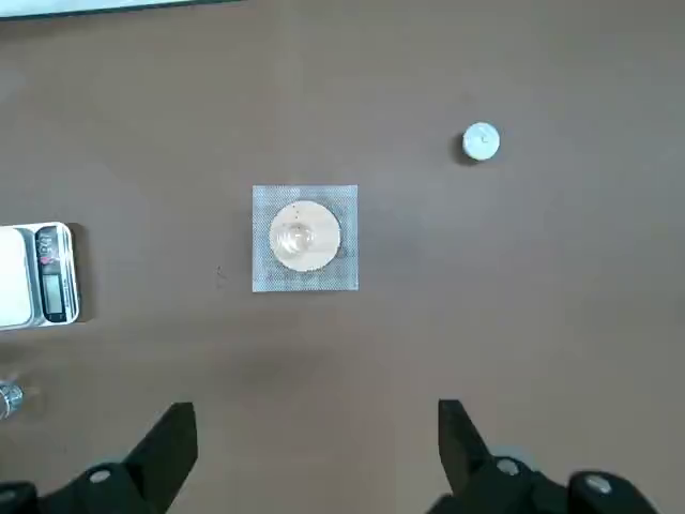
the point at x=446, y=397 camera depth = 62.4 cm
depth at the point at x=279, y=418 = 62.3 cm
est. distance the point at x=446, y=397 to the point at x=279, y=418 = 25.4 cm
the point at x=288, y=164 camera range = 61.4 cm
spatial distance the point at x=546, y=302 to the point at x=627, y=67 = 37.0 cm
